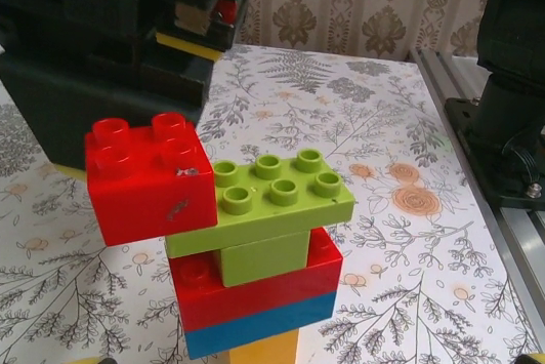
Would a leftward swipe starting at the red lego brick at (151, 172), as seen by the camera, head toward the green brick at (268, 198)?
no
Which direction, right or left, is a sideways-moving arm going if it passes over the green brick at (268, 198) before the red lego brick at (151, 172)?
left
